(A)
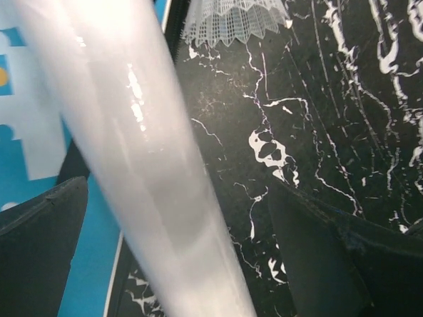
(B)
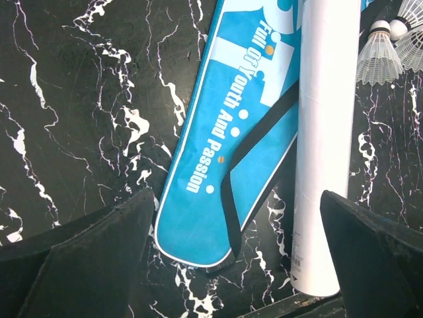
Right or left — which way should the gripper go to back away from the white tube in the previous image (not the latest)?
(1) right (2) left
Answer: (1) right
